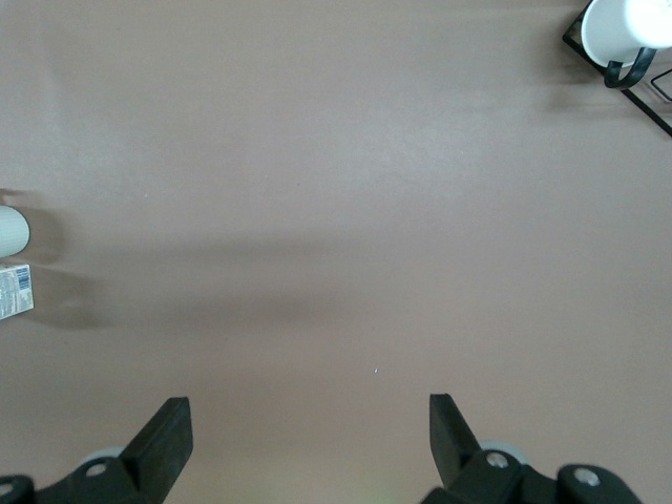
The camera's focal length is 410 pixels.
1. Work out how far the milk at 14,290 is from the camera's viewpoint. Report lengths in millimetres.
About 597 mm
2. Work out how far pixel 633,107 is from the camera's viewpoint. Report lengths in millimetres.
About 567 mm
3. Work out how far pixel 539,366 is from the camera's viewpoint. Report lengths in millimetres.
About 634 mm
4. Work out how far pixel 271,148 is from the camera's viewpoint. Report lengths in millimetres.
About 589 mm
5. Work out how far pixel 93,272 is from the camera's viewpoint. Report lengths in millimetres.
About 626 mm
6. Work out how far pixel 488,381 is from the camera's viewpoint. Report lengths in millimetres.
About 640 mm
